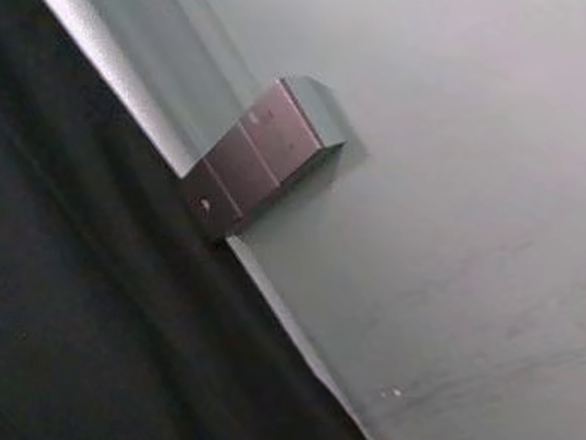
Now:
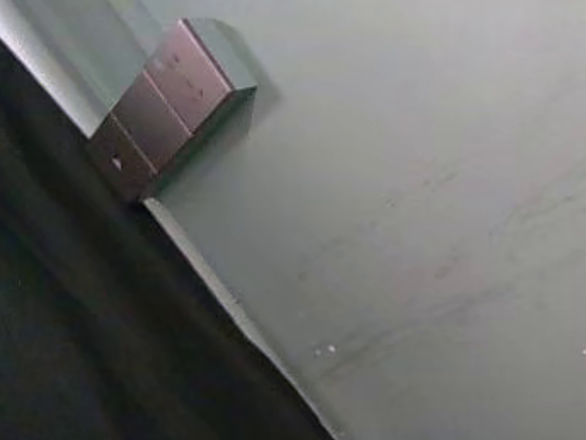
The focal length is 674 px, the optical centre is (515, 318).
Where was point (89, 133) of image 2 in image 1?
[182, 174]
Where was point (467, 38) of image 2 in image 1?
[555, 115]
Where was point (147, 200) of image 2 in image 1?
[230, 238]
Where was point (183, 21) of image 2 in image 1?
[280, 79]
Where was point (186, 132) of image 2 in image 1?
[274, 181]
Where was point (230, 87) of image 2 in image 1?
[320, 144]
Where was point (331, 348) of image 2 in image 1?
[396, 392]
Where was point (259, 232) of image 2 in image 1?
[335, 277]
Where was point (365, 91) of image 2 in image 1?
[449, 156]
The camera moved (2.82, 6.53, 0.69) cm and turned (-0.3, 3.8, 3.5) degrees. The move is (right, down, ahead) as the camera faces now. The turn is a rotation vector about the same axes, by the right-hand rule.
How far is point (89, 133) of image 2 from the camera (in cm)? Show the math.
In image 1: (182, 174)
Lens distortion: small
Corrected for the turn = (182, 174) rotated by (0.3, -3.8, -3.5) degrees = (115, 188)
Shift in y = 188 − 133 = 55 px
Pixels from centre = 188 − 318 = -130 px
Depth = (focal length × move down − pixels from centre × move ahead) ÷ shift = (674 × 6.53 − (-130) × 0.69) ÷ 55 = (4401.22 − (-89.7)) ÷ 55 = 4490.92 ÷ 55 = 81.7 cm
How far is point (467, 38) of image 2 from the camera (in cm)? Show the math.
In image 1: (555, 115)
Lens distortion: small
Corrected for the turn = (555, 115) rotated by (0.3, -3.8, -3.5) degrees = (498, 111)
Shift in y = 111 − 38 = 73 px
Pixels from centre = 111 − 318 = -207 px
Depth = (focal length × move down − pixels from centre × move ahead) ÷ shift = (674 × 6.53 − (-207) × 0.69) ÷ 73 = (4401.22 − (-142.83)) ÷ 73 = 4544.05 ÷ 73 = 62.2 cm
